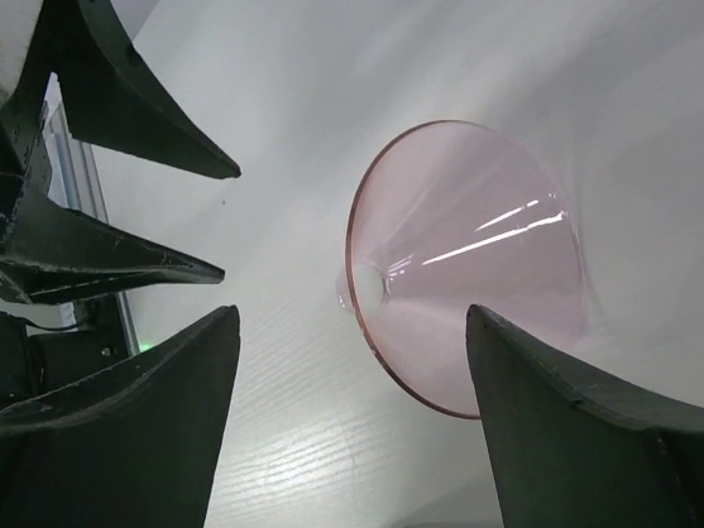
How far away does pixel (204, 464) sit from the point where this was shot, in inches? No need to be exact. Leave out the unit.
4
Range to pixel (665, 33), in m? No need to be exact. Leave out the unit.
0.20
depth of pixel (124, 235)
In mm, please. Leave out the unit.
185
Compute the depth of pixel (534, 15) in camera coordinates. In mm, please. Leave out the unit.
229
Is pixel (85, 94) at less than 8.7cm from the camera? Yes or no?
No
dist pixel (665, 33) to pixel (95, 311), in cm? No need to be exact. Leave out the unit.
49
